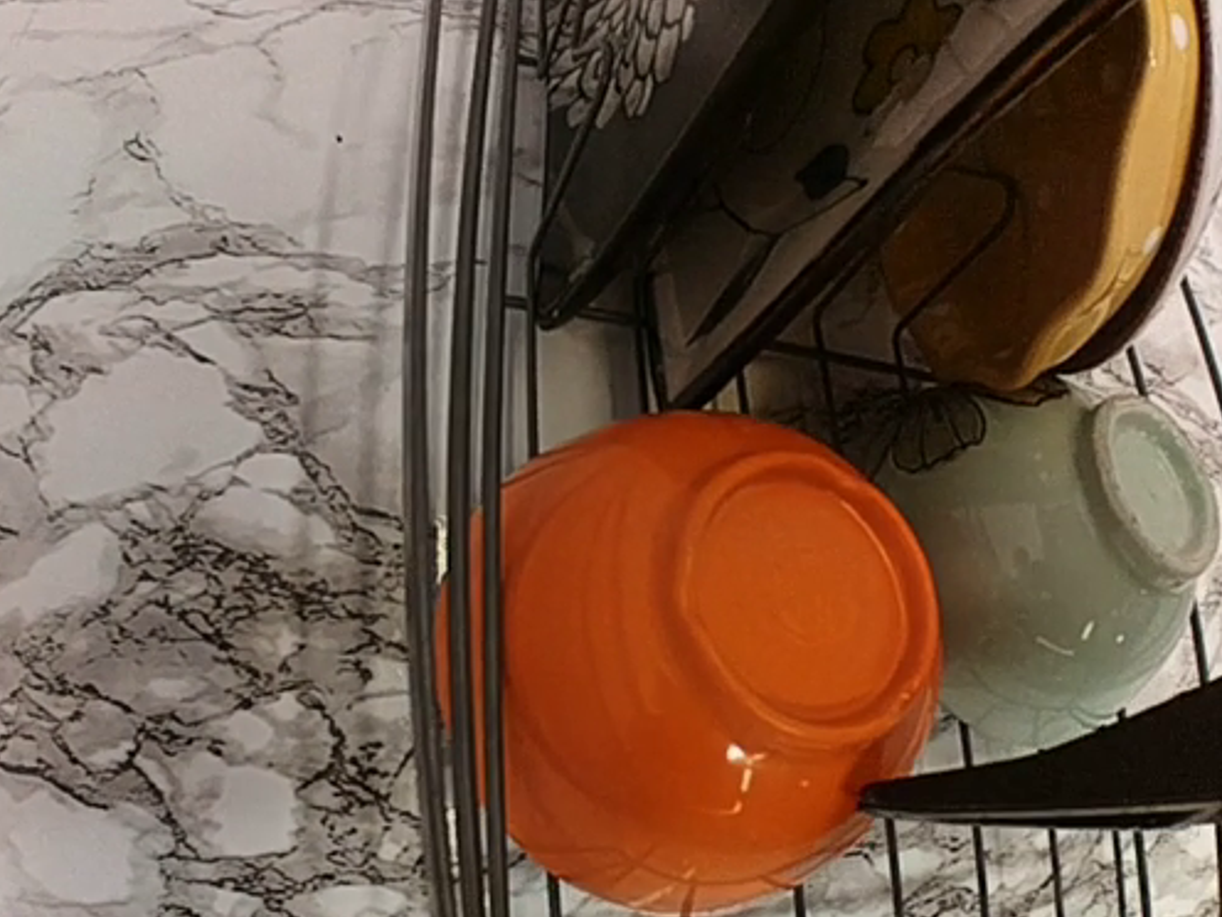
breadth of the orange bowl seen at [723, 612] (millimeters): 84
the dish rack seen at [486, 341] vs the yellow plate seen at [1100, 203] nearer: yellow plate
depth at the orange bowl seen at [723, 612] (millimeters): 143
